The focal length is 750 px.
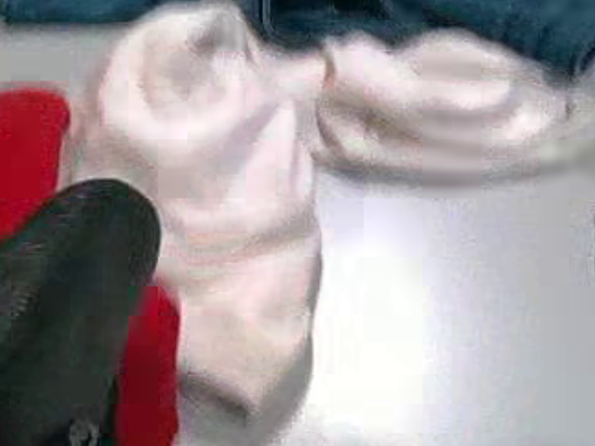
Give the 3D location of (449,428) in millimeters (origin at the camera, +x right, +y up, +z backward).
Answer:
(38, -52, -192)

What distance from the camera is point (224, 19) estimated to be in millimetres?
291

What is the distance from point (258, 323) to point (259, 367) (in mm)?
15

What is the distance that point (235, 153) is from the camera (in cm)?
24.3

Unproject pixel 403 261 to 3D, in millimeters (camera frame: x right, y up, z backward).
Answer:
(34, -12, -237)

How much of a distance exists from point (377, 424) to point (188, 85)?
132 millimetres

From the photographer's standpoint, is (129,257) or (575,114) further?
(575,114)

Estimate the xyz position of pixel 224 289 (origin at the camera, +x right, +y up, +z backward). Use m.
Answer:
(-0.020, -0.019, -0.215)

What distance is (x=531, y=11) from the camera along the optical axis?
27.4 cm

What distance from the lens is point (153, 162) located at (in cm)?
23.8

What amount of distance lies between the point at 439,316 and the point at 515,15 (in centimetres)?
12.6

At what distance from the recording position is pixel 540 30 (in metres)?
0.269

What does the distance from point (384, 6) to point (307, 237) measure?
4.39 inches

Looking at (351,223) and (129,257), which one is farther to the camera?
(351,223)

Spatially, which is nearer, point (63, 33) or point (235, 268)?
point (235, 268)

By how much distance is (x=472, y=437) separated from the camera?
0.189 metres

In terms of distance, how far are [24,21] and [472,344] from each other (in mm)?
293

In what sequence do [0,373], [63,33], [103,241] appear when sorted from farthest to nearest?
[63,33], [103,241], [0,373]

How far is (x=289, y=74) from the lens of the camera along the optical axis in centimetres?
27.9

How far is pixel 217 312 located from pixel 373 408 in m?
0.049

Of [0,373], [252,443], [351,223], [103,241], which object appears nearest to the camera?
[0,373]

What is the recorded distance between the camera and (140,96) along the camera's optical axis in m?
0.254

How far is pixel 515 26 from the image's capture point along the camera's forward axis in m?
0.274
